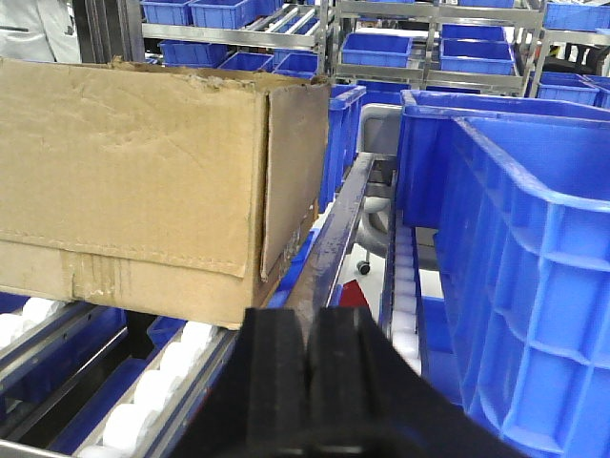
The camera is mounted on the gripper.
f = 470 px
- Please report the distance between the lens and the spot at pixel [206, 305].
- Its depth is about 385 mm.
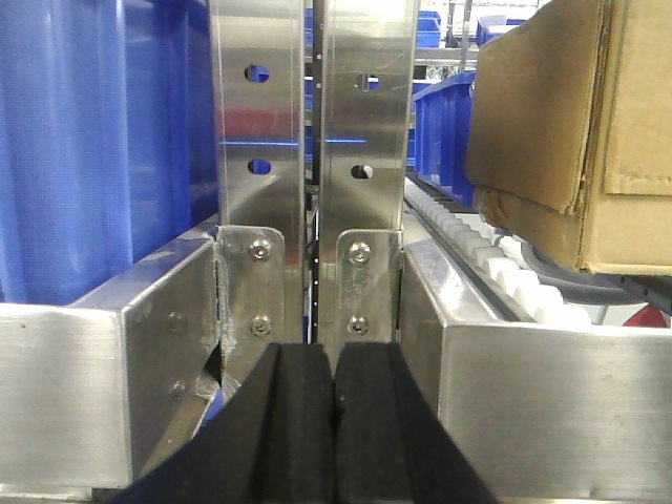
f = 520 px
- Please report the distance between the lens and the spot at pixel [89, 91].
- Its depth is about 223 mm.
